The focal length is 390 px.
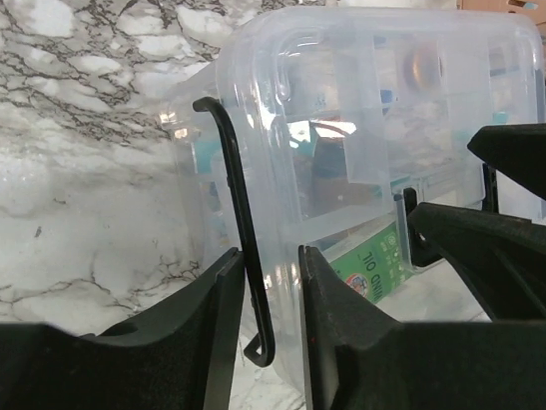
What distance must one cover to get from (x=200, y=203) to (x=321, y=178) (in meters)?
0.13

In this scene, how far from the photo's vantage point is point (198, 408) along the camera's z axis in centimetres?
7.3

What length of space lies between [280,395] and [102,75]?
265mm

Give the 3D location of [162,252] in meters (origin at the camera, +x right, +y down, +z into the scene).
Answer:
(-0.071, 0.031, 0.256)

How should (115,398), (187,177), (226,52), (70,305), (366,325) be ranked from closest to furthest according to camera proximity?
(115,398) → (366,325) → (226,52) → (70,305) → (187,177)

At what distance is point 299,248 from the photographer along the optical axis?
144 millimetres

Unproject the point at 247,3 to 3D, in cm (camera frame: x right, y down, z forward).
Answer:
(-1.8, -14.1, 27.5)

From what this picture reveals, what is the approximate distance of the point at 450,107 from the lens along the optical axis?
20.8cm

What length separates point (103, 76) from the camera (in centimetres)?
23.1

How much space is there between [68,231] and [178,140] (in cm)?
8.4

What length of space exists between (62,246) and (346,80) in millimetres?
180

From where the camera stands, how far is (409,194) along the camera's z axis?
0.608 feet

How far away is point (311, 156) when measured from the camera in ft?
0.50

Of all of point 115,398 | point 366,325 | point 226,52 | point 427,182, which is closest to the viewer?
point 115,398

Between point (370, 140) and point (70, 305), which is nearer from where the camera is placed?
point (370, 140)

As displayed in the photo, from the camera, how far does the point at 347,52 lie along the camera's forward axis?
15.9 cm

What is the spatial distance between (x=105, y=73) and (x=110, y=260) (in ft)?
0.36

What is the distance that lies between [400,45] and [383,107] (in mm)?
33

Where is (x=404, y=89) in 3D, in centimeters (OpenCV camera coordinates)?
(6.3, -5.6, 18.5)

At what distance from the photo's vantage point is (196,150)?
25.7 cm

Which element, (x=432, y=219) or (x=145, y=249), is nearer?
(x=432, y=219)

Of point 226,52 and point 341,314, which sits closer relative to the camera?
point 341,314

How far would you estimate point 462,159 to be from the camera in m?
0.21
